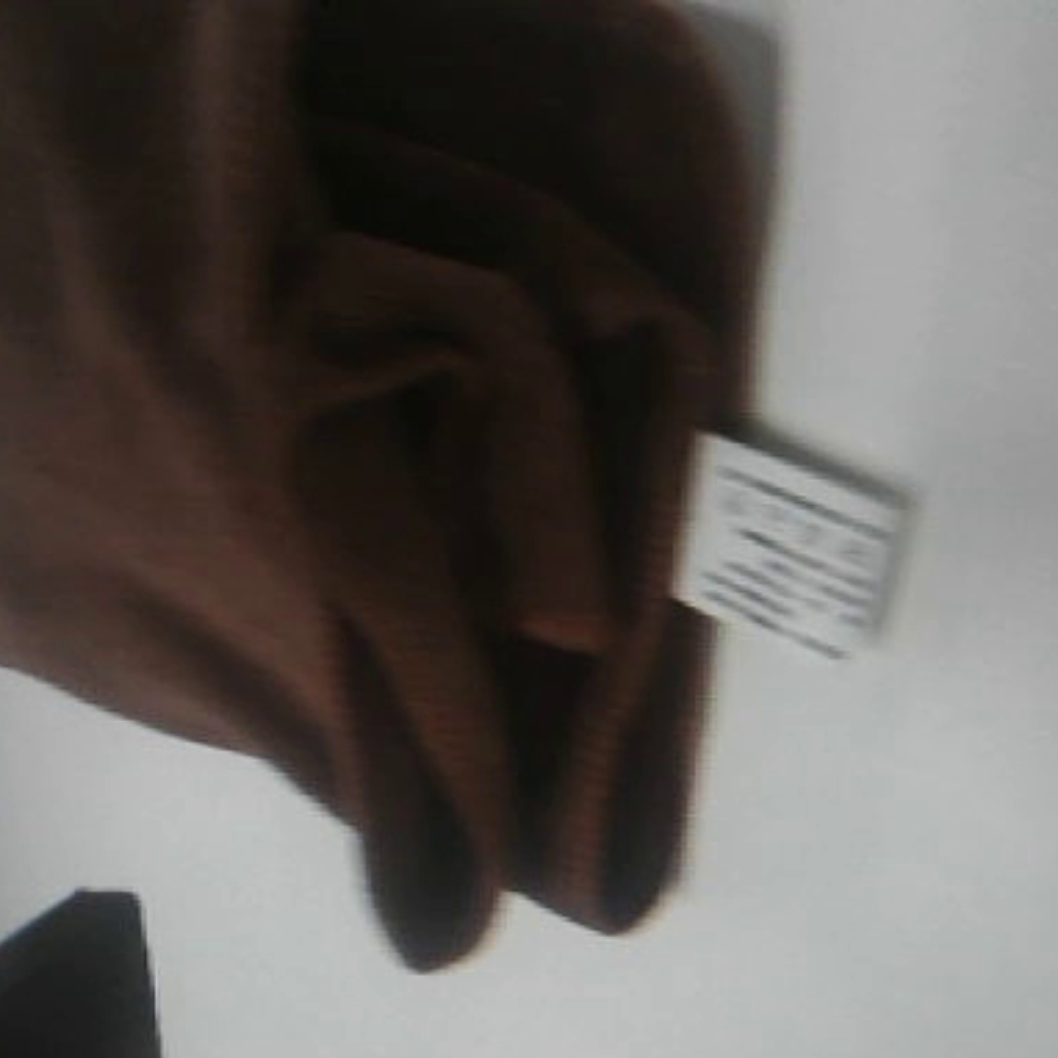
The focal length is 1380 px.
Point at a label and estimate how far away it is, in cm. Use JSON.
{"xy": [790, 547], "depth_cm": 17.5}
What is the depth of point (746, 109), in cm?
17.3
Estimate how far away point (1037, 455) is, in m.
0.167
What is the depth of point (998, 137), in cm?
15.9
